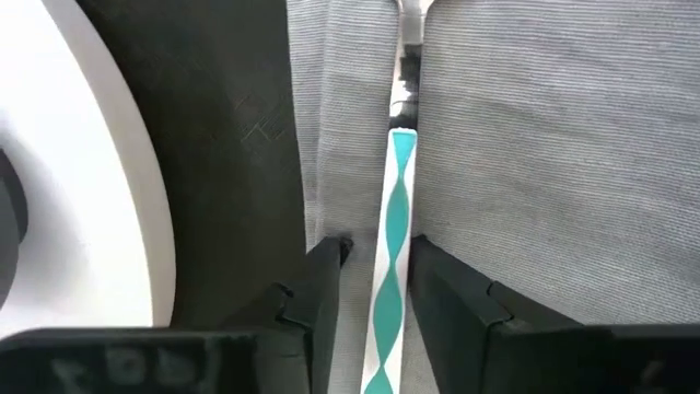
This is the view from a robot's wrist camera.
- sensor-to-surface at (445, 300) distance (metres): 0.08
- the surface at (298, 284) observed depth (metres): 0.07
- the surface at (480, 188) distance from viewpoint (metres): 0.08
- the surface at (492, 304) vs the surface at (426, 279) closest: surface at (492, 304)
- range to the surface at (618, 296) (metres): 0.08
